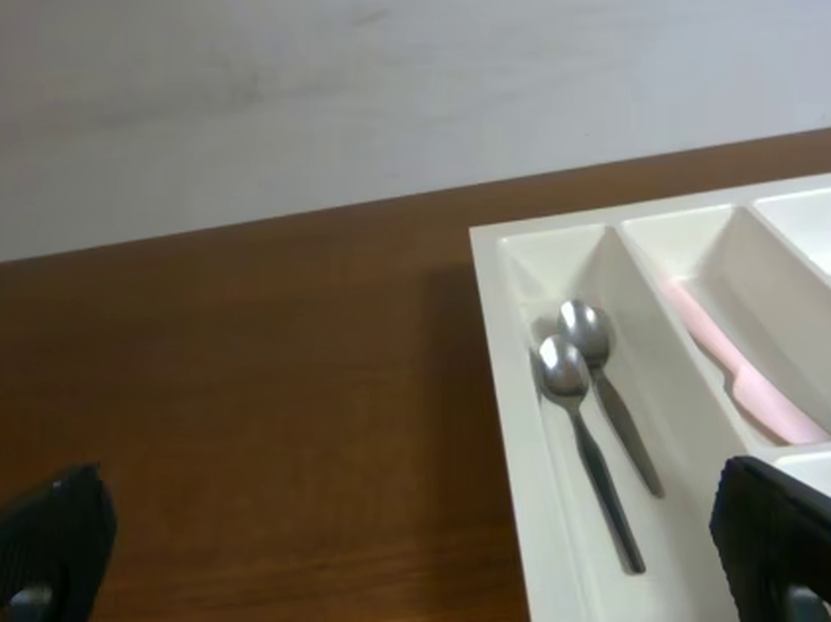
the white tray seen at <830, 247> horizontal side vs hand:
right
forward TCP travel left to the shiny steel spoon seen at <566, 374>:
8 inches
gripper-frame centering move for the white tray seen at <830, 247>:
11 inches right, then 4 inches down
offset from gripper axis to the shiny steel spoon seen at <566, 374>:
3 inches right, then 5 inches down
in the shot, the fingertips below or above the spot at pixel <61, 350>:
below
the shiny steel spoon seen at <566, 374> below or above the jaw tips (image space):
above
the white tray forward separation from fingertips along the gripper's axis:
12 inches
